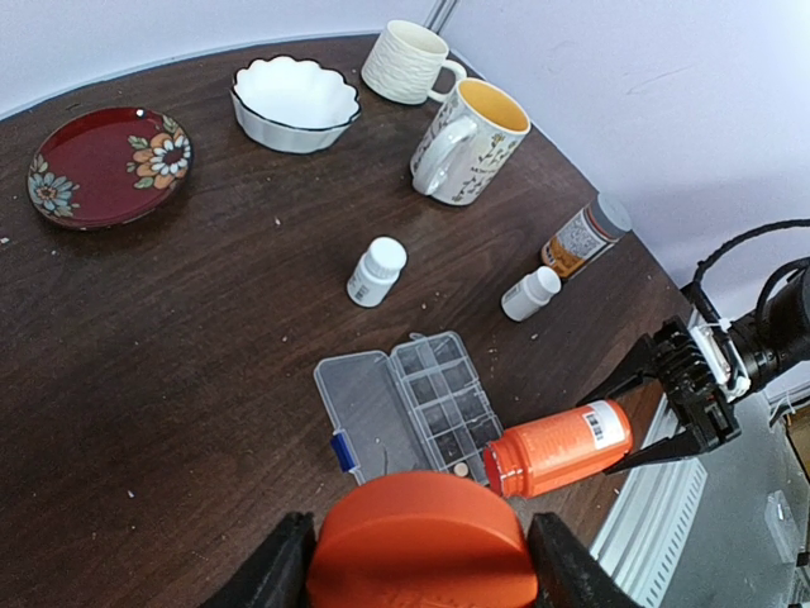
To hold on to the orange bottle near (544, 455) with a single half-width crop, which side should I cut away, left or right?
Left.
Considering only the small white bottle near (377, 269) and the orange cap near (414, 538), is the small white bottle near (377, 269) in the foreground or the background?
The background.
With the camera looking straight north, which compass direction, west or east, leads from the small white bottle near (377, 269) toward the orange bottle near (544, 455)?
East.
